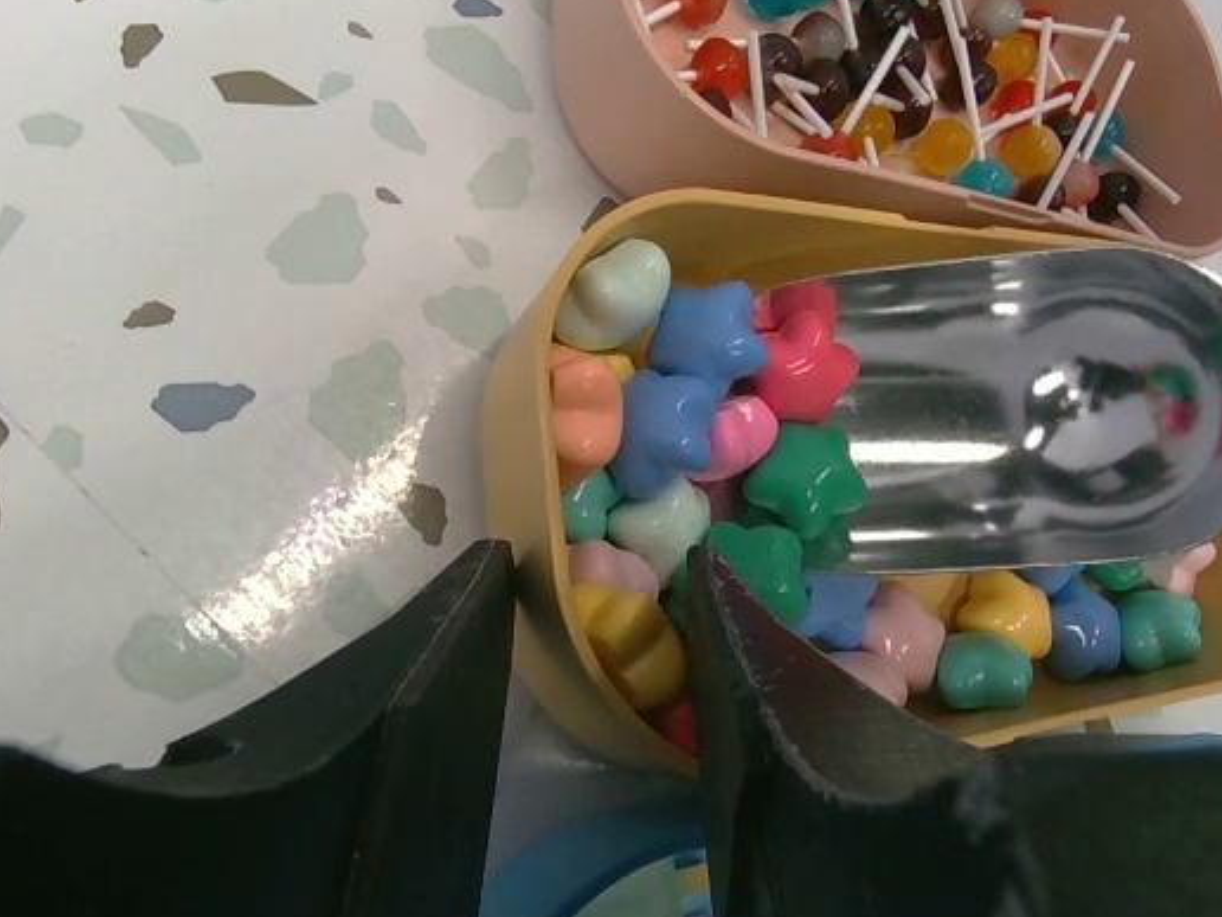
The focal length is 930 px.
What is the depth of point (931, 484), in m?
0.185
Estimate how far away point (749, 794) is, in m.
0.068
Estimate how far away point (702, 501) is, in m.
0.169
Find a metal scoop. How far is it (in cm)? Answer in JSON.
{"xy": [1073, 404], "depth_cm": 18.0}
